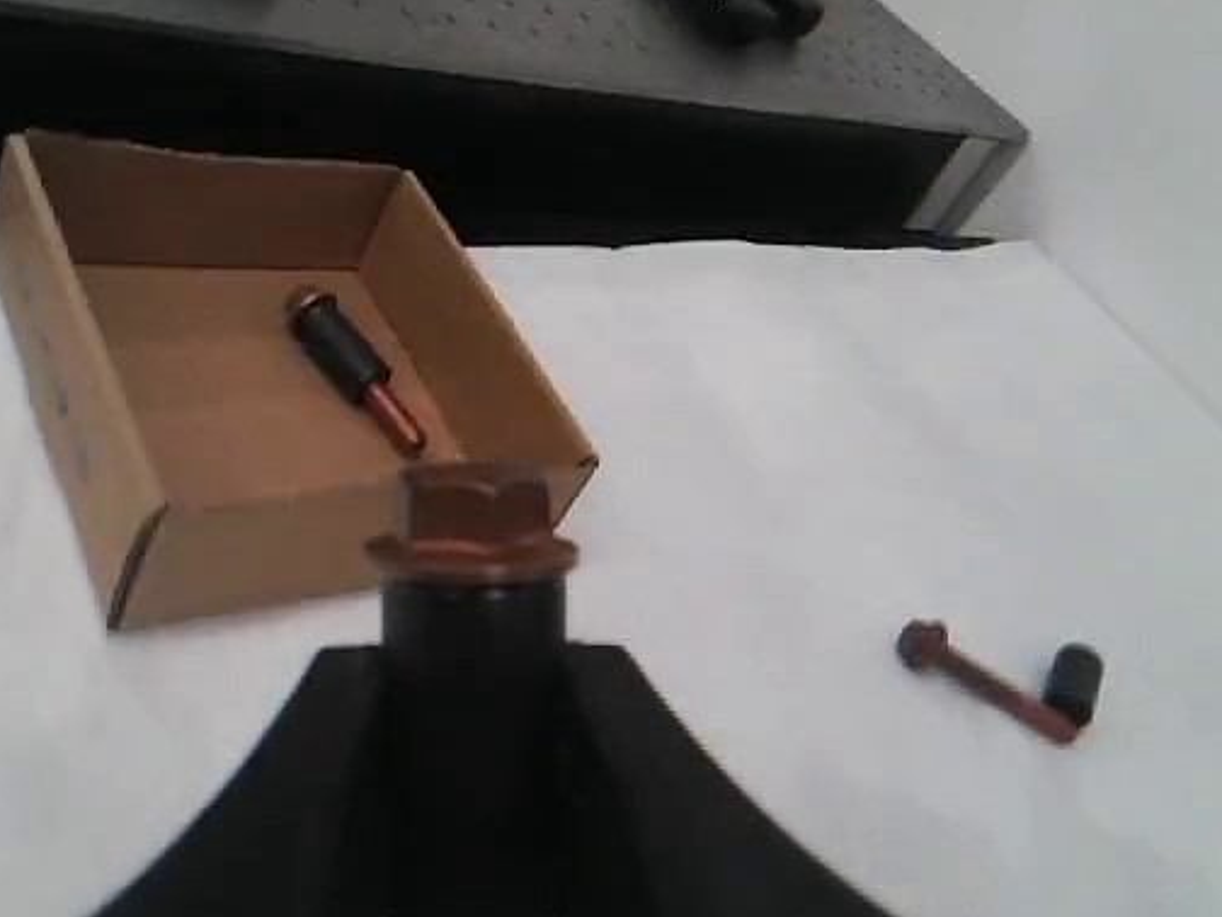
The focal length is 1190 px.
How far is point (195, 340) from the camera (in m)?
0.40
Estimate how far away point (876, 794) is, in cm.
38.1
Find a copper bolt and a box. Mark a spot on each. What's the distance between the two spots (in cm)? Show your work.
Copper bolt: pixel (922, 641), depth: about 42.4 cm
Box: pixel (253, 445), depth: about 37.9 cm
Difference across the image: about 23.9 cm
Depth difference = 42.4 - 37.9 = 4.5 cm
Total distance = sqrt(difference across the image^2 + depth difference^2) = sqrt(23.9^2 + 4.5^2) = 24.3 cm
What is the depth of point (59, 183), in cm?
38.8
